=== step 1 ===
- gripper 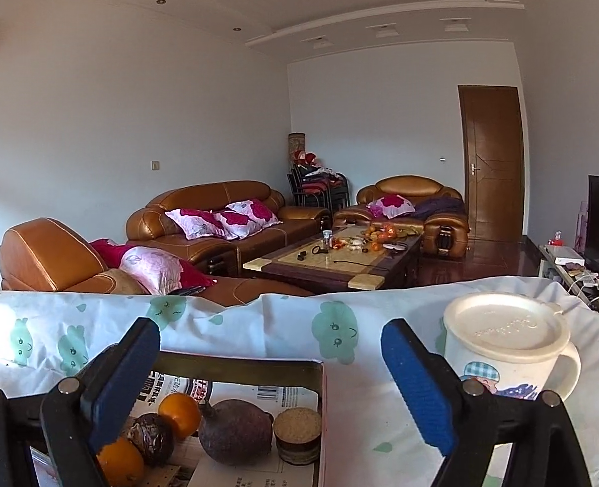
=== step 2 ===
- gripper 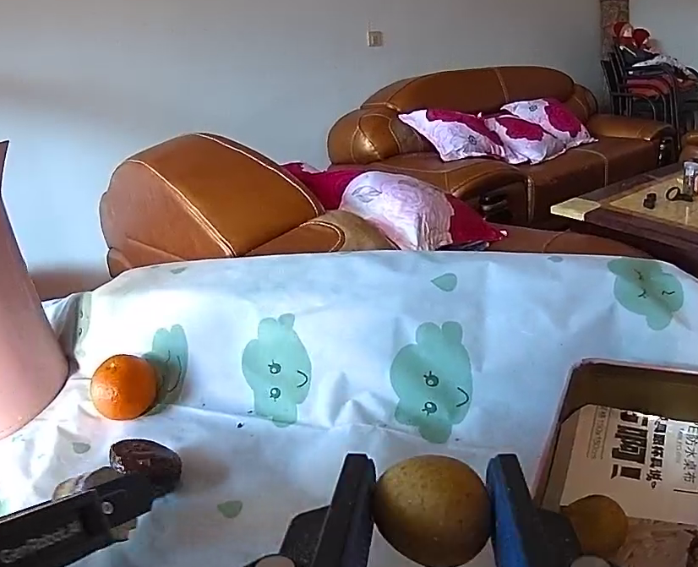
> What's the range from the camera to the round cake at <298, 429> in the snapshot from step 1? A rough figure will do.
0.2 m.
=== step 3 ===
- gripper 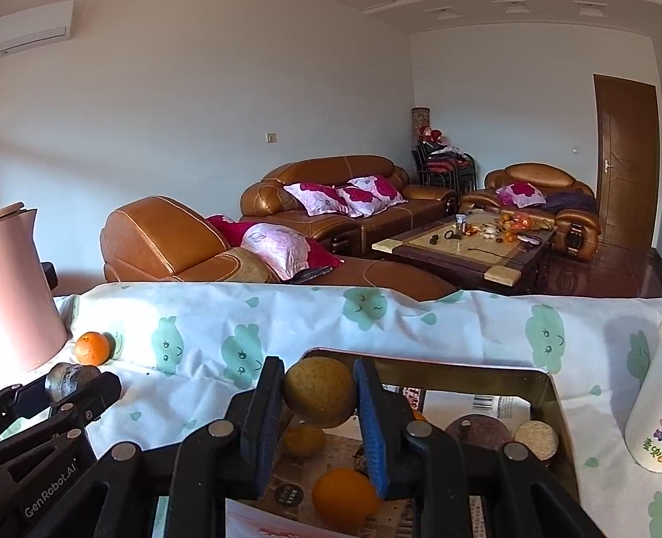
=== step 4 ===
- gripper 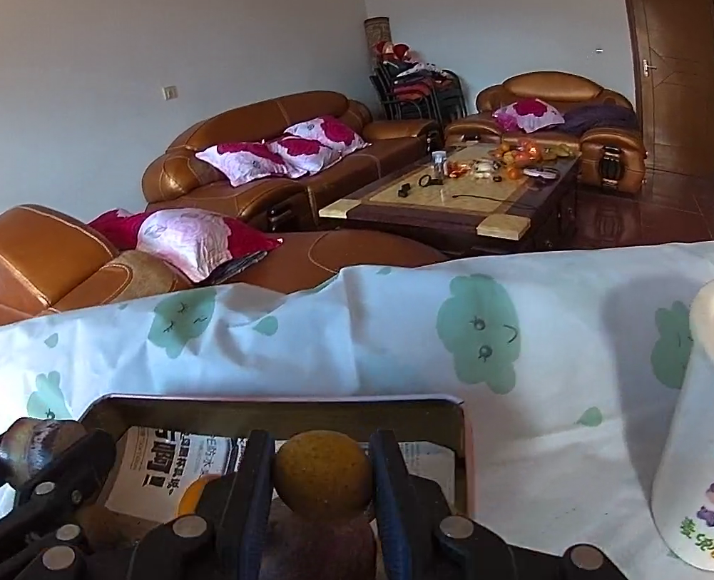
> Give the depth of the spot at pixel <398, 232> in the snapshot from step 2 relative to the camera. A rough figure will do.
1.3 m.
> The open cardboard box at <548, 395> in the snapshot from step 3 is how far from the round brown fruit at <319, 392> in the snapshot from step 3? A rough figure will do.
0.2 m.
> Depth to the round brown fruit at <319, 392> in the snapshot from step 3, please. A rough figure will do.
0.1 m.
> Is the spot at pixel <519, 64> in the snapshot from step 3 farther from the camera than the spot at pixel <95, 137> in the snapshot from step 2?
Yes.
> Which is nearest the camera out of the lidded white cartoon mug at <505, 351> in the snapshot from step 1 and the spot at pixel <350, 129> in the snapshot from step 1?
The lidded white cartoon mug at <505, 351> in the snapshot from step 1.
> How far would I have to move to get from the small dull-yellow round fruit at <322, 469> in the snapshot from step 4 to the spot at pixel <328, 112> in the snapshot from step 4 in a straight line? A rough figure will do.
3.5 m.
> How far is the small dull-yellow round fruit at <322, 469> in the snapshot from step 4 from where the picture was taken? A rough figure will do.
0.1 m.
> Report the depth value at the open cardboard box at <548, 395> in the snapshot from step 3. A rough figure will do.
0.2 m.
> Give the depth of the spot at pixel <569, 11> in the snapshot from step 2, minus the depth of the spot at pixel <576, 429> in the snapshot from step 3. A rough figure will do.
3.3 m.
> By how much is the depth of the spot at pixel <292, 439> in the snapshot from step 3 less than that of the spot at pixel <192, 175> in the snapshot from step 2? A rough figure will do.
1.0 m.
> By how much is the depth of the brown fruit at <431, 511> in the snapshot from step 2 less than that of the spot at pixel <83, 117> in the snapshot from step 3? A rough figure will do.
1.5 m.
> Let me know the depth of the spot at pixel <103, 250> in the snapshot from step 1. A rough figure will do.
1.3 m.
